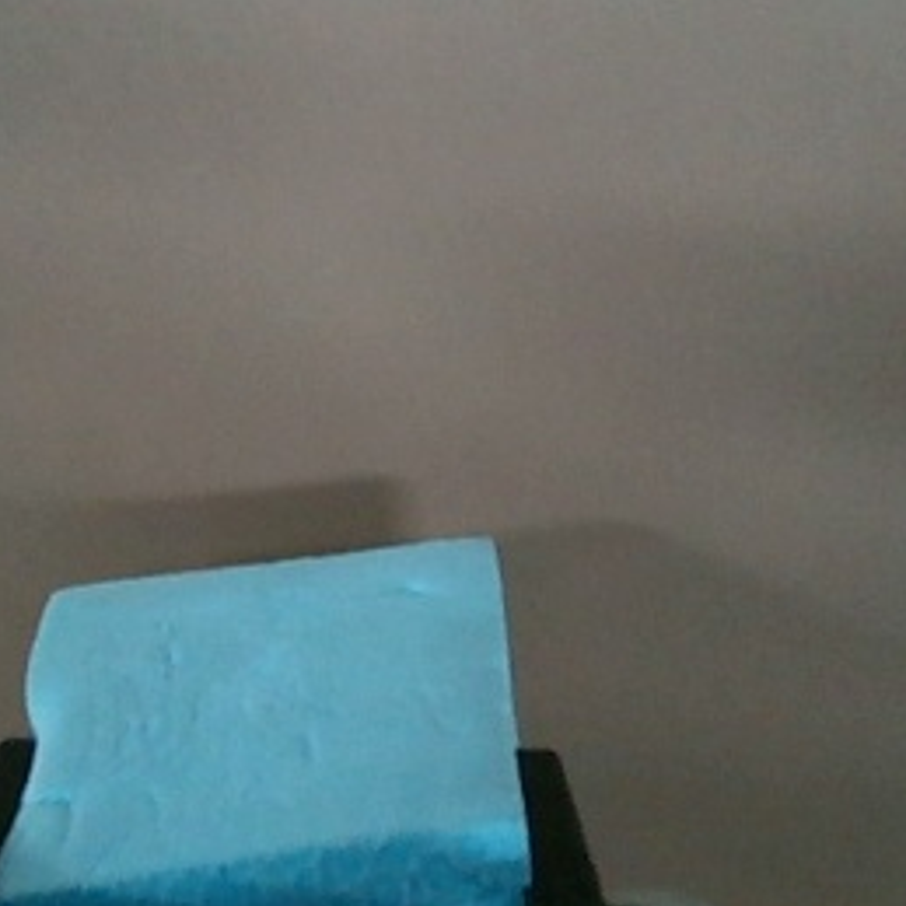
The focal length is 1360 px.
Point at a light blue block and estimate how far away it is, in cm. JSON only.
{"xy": [253, 904], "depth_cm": 12.0}
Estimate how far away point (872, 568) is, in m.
0.208
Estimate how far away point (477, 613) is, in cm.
15.2
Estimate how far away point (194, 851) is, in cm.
12.1
